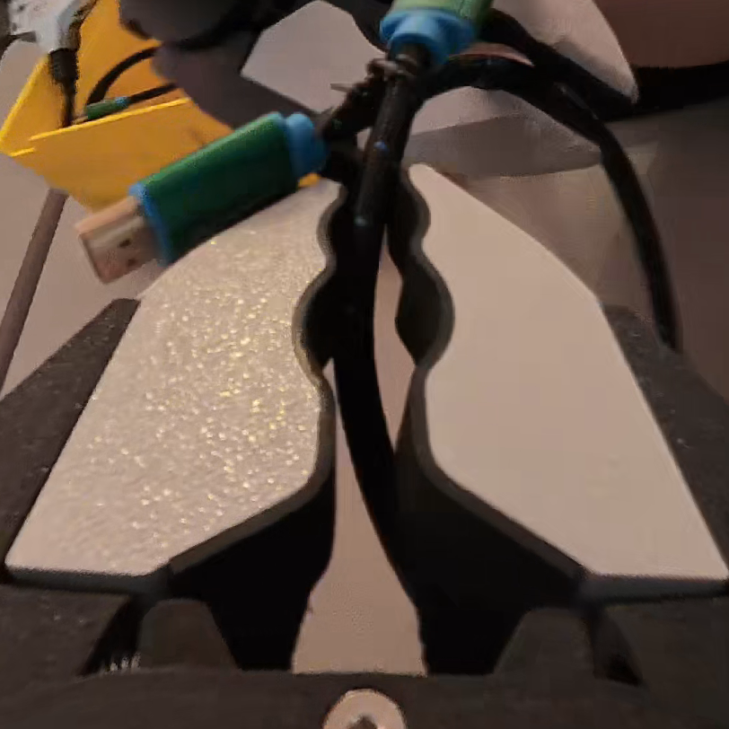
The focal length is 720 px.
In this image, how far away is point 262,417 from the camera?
81 mm

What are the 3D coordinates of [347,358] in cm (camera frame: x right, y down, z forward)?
(-0.3, -0.2, 11.8)

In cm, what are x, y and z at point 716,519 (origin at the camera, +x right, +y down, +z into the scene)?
(3.3, 1.4, 7.2)

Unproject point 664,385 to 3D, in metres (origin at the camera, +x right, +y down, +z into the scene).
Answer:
(0.035, 0.001, 0.085)

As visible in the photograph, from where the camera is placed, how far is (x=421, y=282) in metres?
0.100

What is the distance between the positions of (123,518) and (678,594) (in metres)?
0.050

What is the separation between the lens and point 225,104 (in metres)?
0.182

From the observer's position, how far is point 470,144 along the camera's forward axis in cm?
15.7

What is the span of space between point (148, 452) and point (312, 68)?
0.409 feet

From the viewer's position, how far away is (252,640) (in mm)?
353

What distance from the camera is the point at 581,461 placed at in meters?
0.077

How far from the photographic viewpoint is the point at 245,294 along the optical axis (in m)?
0.096

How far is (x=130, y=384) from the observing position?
0.084 m

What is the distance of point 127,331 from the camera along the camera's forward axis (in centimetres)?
9.1
